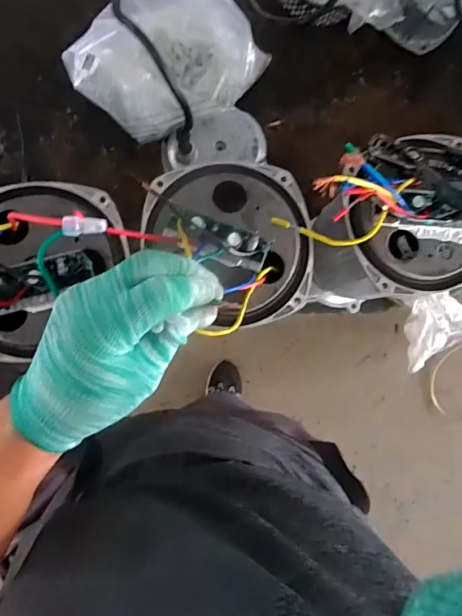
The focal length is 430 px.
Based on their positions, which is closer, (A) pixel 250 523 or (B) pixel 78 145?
(A) pixel 250 523

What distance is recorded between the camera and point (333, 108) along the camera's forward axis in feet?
1.991

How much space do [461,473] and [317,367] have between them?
588 millimetres

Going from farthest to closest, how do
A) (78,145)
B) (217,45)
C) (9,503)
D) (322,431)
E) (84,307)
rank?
(322,431), (78,145), (217,45), (9,503), (84,307)

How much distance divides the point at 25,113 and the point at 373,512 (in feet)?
4.758

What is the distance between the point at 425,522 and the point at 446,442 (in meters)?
0.259

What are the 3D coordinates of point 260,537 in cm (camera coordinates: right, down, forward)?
(1.9, 14.4, 28.2)

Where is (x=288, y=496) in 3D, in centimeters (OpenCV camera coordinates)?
(4.2, 13.7, 32.4)

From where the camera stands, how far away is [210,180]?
34.2 cm

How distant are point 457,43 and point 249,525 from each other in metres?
0.730

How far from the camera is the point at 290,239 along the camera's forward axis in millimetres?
343

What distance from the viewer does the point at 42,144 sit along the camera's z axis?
1.836ft

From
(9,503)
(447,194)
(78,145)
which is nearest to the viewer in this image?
(9,503)

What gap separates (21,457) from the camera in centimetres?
27.5

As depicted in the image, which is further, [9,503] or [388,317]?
[388,317]

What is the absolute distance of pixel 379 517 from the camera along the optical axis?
142.1cm

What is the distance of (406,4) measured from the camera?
55.7cm

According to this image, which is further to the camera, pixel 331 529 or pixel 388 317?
pixel 388 317

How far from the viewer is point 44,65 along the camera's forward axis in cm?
57.0

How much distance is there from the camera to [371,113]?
0.606 meters

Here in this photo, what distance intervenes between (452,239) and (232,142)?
27.8 centimetres

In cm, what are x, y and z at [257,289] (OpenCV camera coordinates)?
(2.1, -1.5, 33.9)

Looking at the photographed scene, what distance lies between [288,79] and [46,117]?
0.333m
